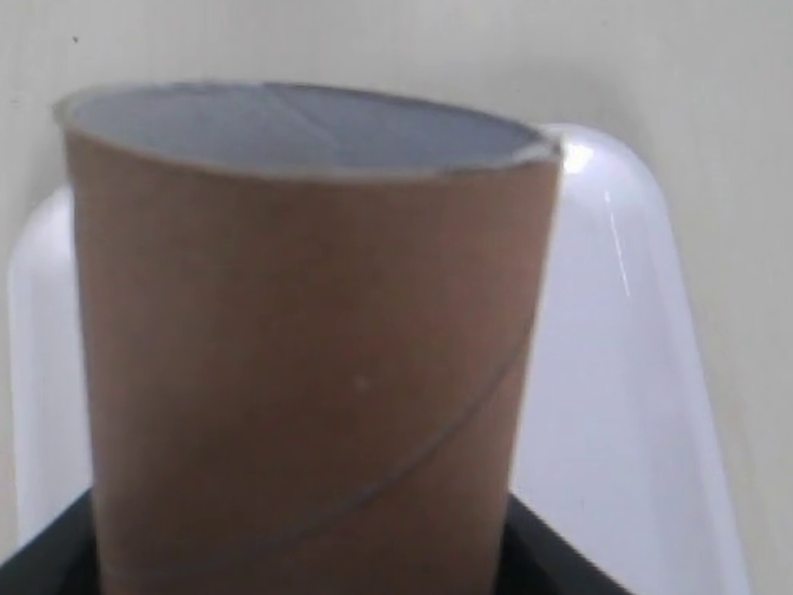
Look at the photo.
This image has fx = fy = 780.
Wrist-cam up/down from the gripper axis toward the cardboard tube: up
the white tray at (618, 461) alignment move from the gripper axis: 92 mm right, then 44 mm down
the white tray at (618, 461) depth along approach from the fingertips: 97 mm
